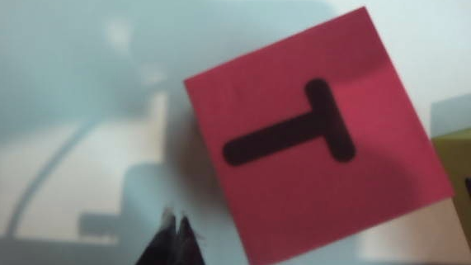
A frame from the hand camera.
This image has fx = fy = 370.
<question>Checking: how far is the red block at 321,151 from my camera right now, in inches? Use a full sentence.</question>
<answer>The red block at 321,151 lies at roughly 3.6 in from the camera.</answer>
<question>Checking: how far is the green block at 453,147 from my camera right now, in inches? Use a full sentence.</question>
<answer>The green block at 453,147 lies at roughly 4.8 in from the camera.</answer>
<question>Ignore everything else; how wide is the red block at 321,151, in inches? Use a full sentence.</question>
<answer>To fit around the red block at 321,151, the fingers should spread 1.9 in.</answer>
